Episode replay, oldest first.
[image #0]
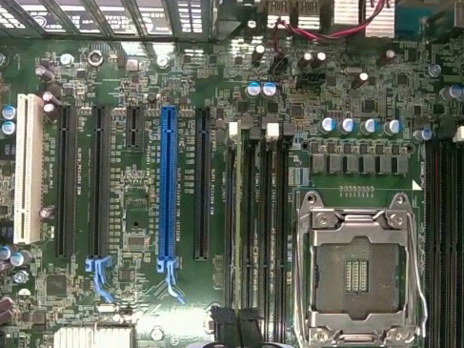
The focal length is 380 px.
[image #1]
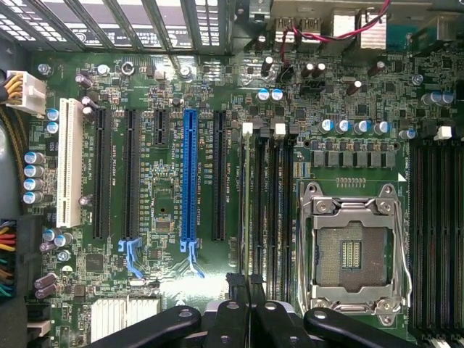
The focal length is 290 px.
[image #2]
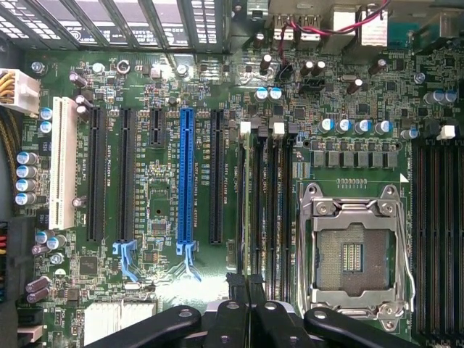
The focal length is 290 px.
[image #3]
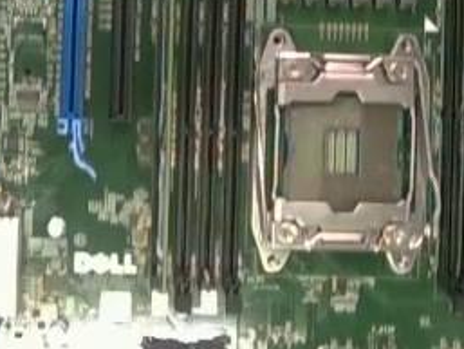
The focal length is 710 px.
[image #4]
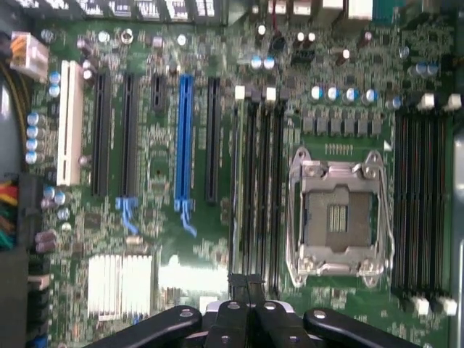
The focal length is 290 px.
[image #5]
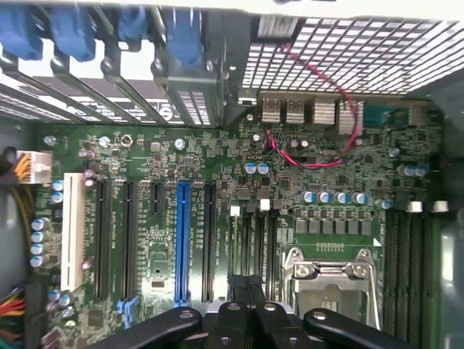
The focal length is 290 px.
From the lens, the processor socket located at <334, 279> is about 8.6 inches away.
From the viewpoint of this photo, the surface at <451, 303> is 8.7 inches away.
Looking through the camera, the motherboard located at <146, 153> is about 8.8 inches away.
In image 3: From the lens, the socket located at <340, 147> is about 12.3 inches away.
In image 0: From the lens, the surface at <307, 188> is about 9.2 inches away.
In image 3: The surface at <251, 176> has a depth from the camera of 12.2 inches.
